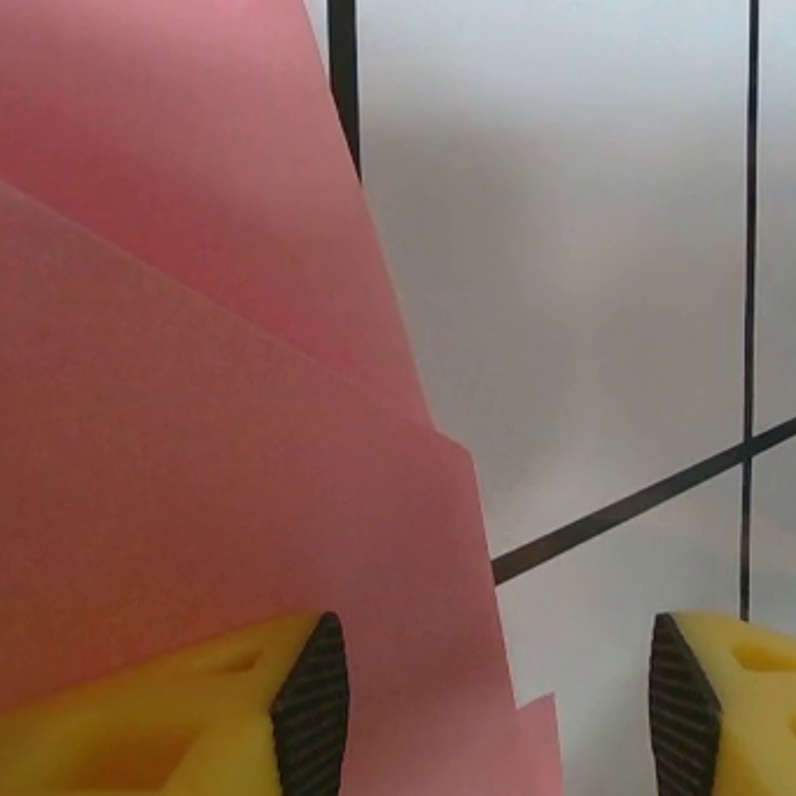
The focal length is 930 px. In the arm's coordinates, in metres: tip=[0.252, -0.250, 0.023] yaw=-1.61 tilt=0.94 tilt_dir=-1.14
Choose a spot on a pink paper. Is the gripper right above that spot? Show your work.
Pink paper: pixel (17, 449)
Where the gripper would land: (387, 611)
Error right in the picture ≈ -0.039 m
Error up in the picture ≈ 0.025 m
Picture right, in the arm's axes = (cos(yaw), sin(yaw)) = (cos(-1.61), sin(-1.61)) = (-0.039, -0.999)
Picture up, in the arm's axes = (-sin(yaw), cos(yaw)) = (0.999, -0.039)
Move = error right · picture right + error up · picture up = -0.039 · (-0.039, -0.999) + 0.025 · (0.999, -0.039) = (0.026, 0.038) m
Target = tip + move = (0.252, -0.250) + (0.026, 0.038) = (0.278, -0.212) m
Length of the move = √(0.026² + 0.038²) = 0.046 m
Lined up (within 0.02 m)? 0.046 ≥ 0.02, so no
